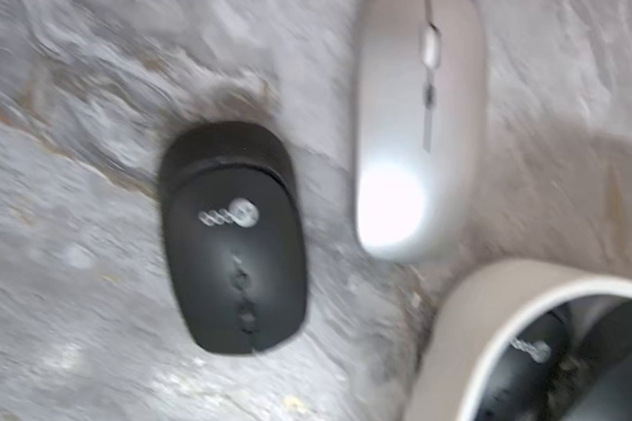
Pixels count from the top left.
(1) A robot computes the horizontal offset from the black mice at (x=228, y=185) to the mouse in image pixels, with x increasing rightward. Is that offset positive or negative?
Solution: Positive
(2) Going to the black mice after the mouse, would the gripper head left or right?
Solution: Left
